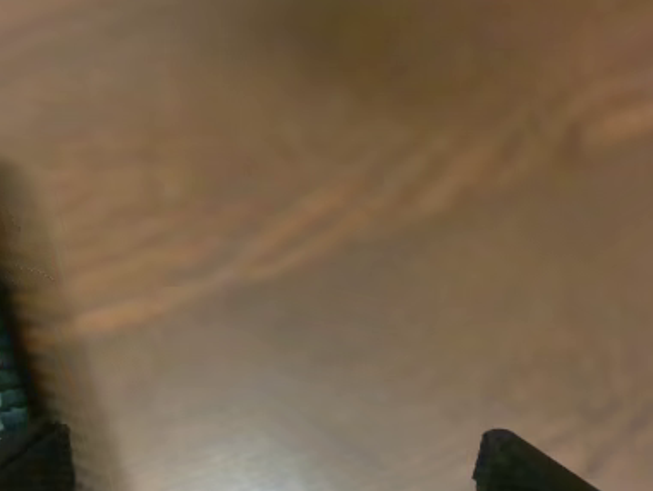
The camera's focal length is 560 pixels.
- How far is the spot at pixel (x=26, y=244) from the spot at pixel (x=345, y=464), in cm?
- 25 centimetres
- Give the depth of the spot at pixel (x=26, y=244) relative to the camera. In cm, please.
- 36 centimetres
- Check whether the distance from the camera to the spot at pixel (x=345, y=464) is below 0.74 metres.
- Yes
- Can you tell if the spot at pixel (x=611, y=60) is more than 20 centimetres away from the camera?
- Yes
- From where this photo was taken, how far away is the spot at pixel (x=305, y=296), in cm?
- 35 centimetres
